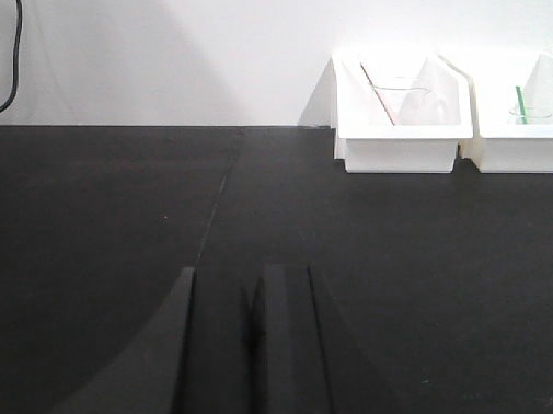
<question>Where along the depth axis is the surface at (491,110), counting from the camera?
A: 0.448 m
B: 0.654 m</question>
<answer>B</answer>
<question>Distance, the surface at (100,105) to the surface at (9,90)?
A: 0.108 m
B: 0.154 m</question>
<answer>B</answer>
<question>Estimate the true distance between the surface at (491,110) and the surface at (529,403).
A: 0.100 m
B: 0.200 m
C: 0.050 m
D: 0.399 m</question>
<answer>D</answer>
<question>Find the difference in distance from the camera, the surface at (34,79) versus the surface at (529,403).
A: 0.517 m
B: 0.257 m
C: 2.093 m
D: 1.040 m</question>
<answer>A</answer>
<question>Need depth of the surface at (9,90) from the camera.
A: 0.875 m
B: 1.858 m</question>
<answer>A</answer>
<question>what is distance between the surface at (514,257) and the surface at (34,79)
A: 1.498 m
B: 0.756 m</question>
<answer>B</answer>
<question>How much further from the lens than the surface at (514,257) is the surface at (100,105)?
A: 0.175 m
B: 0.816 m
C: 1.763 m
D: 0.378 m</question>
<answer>D</answer>
